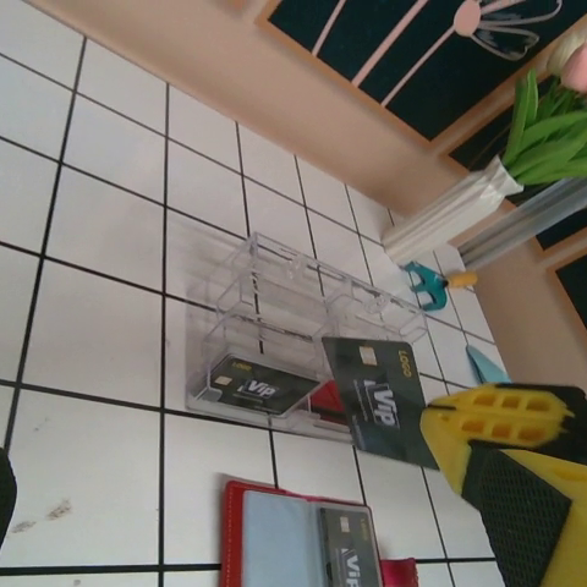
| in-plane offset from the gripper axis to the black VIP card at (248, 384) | right 0.4 centimeters, then down 14.9 centimeters |
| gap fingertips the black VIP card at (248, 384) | 27.3 centimeters |
